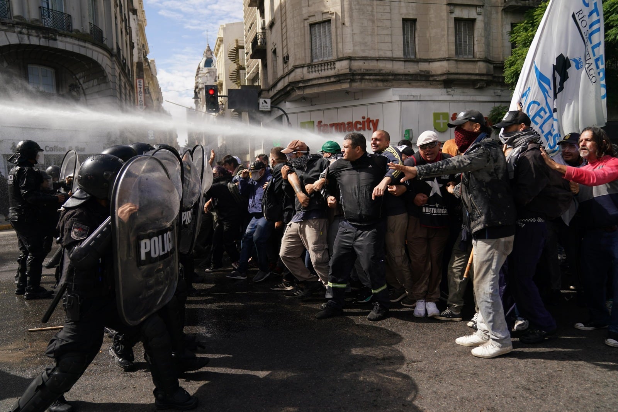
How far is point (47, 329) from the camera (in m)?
4.707
